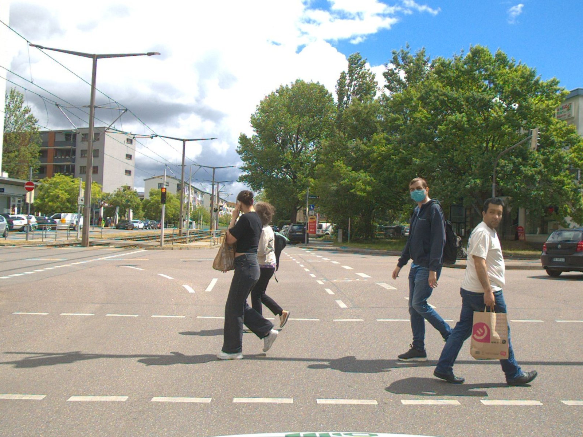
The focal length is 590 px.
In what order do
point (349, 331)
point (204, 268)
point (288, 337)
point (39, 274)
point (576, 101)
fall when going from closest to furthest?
point (288, 337) < point (349, 331) < point (39, 274) < point (204, 268) < point (576, 101)

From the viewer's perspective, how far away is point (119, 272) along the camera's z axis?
16.6 meters

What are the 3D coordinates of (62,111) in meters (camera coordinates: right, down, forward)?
(-11.87, -5.29, 30.73)

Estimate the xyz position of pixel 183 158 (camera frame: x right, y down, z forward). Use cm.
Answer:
(-1107, -585, 6048)

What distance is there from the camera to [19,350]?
673cm

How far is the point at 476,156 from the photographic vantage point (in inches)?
1326

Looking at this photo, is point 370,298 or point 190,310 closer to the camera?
point 190,310

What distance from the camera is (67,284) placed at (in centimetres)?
1316

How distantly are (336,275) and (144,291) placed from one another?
6315mm

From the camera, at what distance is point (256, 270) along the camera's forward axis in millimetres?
6282

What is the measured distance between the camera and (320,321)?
29.0ft

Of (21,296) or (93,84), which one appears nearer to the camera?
(21,296)

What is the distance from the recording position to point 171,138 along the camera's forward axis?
6063cm

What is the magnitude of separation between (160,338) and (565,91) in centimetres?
3407

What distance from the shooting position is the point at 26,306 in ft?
31.9

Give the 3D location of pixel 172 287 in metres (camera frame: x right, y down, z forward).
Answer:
(-2.59, 1.43, 12.88)

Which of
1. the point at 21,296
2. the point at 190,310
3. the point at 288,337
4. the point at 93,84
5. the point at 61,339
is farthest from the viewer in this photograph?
the point at 93,84

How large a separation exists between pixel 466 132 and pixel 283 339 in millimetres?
30053

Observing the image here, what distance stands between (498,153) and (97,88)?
22.4 metres

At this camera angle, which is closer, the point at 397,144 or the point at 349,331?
the point at 349,331

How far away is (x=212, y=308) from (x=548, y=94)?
31.4m

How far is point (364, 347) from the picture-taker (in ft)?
23.1

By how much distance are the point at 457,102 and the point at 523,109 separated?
3.70 m
